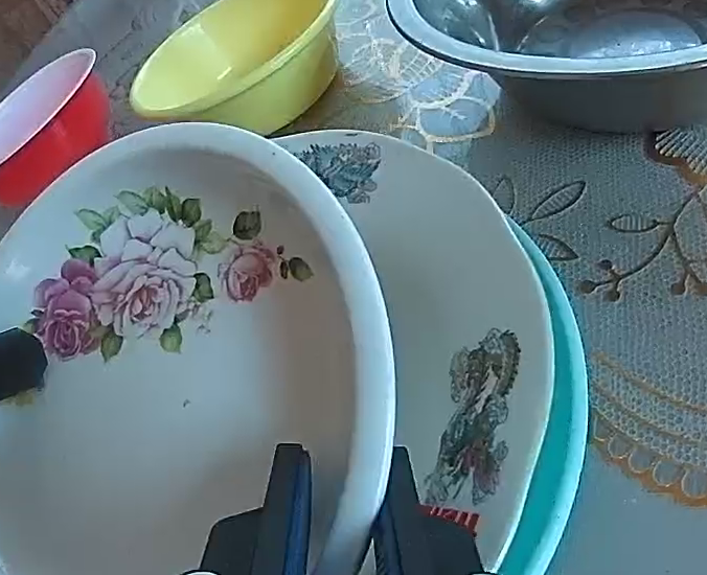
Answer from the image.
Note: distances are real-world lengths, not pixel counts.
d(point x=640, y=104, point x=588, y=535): 12.9 cm
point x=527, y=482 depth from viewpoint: 11.3 cm
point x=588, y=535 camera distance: 14.0 cm
